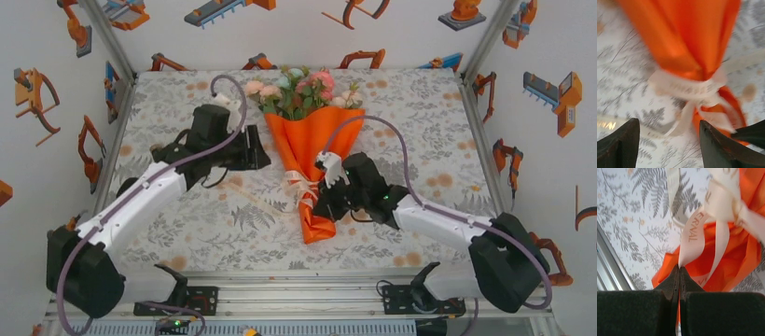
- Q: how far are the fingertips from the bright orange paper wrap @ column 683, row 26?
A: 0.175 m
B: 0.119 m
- A: 0.175 m
